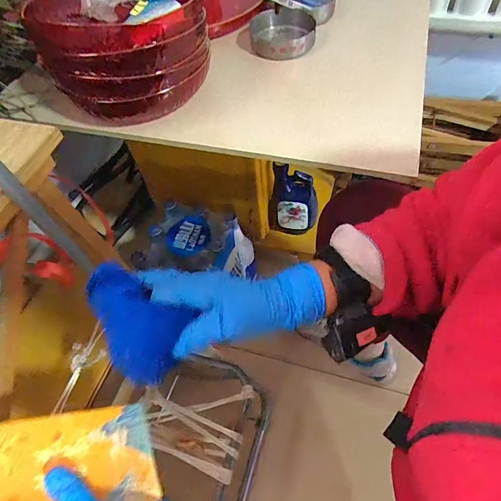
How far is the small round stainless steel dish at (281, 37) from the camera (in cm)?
57.7
